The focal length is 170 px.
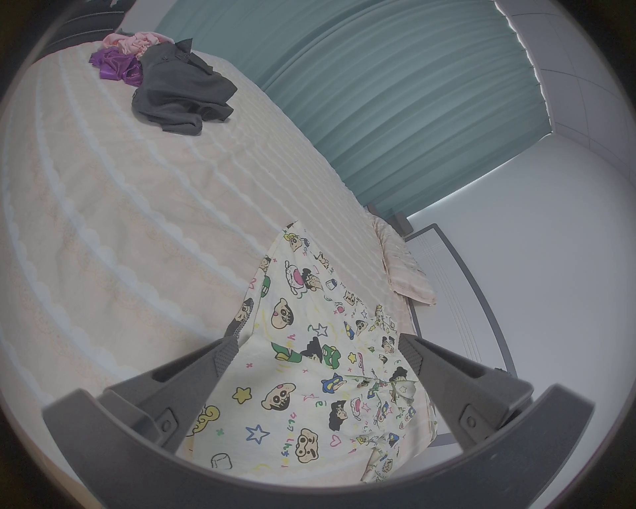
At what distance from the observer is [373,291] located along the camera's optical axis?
0.605 m

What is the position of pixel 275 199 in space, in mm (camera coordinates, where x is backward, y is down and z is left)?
(-379, -127, 94)

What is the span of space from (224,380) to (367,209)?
1.735 m

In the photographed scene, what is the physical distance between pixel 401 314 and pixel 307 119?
4.855ft

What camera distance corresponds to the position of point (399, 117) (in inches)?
40.32

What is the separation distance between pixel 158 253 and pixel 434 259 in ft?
4.650

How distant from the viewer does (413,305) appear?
1011 millimetres

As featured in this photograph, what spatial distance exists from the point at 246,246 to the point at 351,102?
4.598 ft

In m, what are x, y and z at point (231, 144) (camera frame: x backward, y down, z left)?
(-0.335, -0.260, 0.200)

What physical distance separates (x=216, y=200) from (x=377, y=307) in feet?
1.819

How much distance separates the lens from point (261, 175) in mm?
379

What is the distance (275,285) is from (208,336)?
0.123 metres

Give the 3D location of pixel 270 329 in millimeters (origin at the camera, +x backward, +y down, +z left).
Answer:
(-218, 103, 62)

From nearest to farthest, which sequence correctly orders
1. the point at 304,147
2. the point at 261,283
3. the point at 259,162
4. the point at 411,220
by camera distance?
the point at 261,283, the point at 259,162, the point at 304,147, the point at 411,220

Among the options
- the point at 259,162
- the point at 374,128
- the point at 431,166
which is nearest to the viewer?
the point at 259,162

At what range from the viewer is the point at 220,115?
31.1cm

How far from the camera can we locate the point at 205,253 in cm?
19.5

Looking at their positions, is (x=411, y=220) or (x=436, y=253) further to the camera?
(x=411, y=220)

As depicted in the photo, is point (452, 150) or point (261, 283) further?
point (452, 150)

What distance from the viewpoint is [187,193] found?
0.671 feet

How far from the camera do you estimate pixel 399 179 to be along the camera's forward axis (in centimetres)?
139.5

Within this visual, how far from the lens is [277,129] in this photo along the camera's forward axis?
25.03 inches

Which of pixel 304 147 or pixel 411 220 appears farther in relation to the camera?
pixel 411 220
